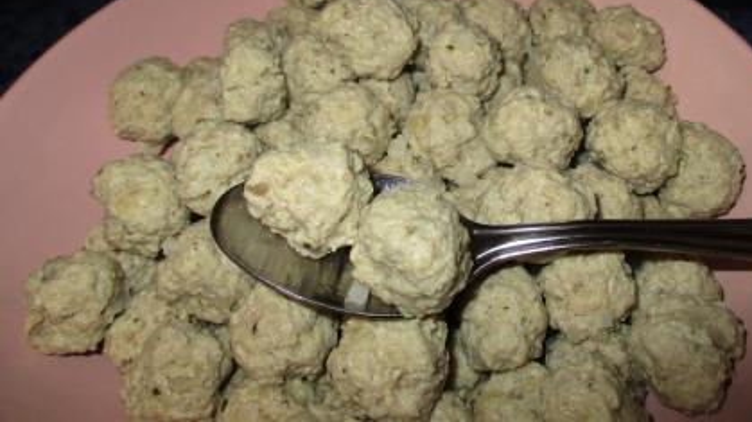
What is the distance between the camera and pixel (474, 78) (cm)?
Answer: 27.2
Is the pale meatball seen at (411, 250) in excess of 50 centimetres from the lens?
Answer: No
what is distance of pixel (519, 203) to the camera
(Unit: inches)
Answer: 10.0
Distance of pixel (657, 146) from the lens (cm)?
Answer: 26.3
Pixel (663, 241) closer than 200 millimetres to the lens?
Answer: No
